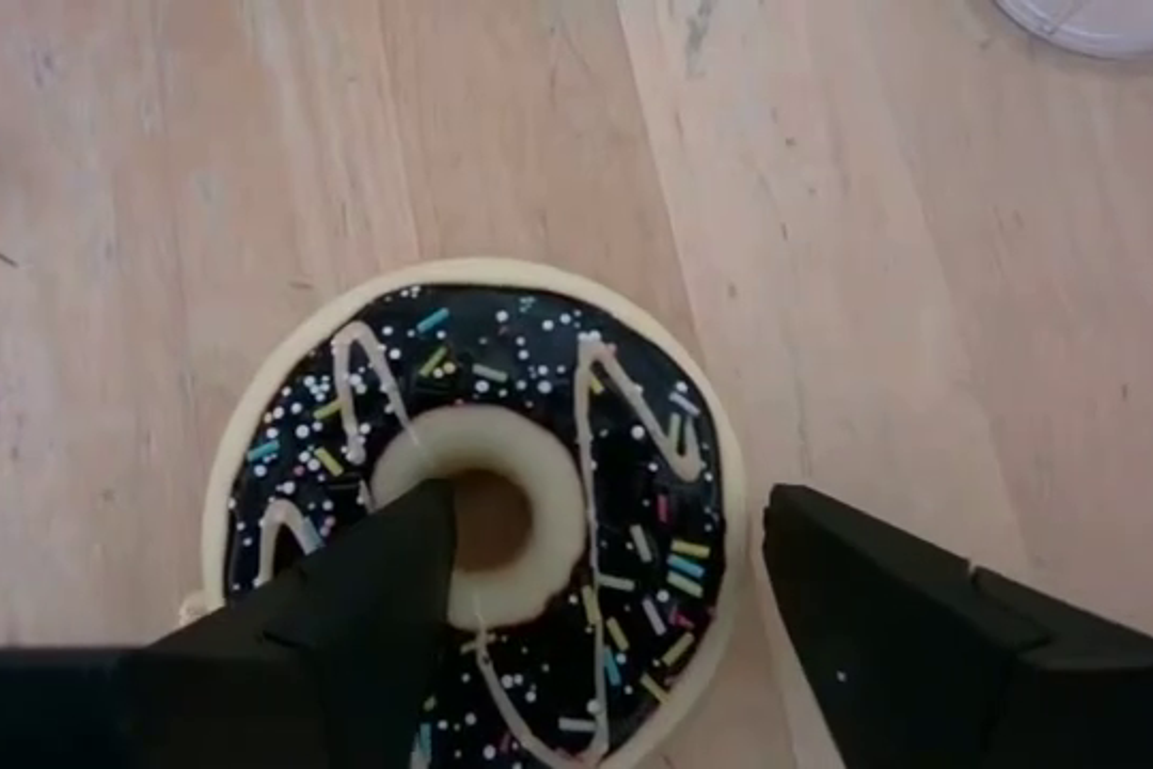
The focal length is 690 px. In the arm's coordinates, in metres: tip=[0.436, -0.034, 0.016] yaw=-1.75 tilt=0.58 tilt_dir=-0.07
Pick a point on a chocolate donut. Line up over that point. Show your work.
Chocolate donut: at (475, 513)
Where the gripper would land: (606, 505)
Error right in the image ~ -0.019 m
Error up in the image ~ -0.001 m
Image right, in the arm's axes = (cos(yaw), sin(yaw)) = (cos(-1.75), sin(-1.75)) = (-0.178, -0.984)
Image up, in the arm's axes = (-sin(yaw), cos(yaw)) = (0.984, -0.178)
Move = error right * image right + error up * image up = -0.019 * (-0.178, -0.984) + (-0.001) * (0.984, -0.178) = (0.002, 0.019) m
New position = tip + move = (0.436, -0.034) + (0.002, 0.019) = (0.438, -0.015) m
Length of the move = sqrt(0.002**2 + 0.019**2) = 0.019 m
Lined up already (within 0.02 m)? 0.019 < 0.02, so yes
